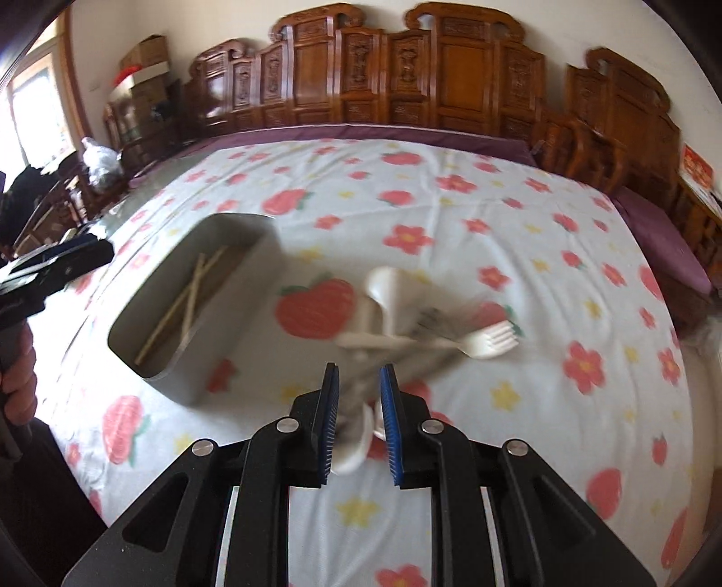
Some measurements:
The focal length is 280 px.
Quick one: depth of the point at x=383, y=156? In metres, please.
0.500 m
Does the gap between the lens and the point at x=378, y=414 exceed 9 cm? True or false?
True
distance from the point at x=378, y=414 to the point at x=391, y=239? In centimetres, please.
20.6 cm
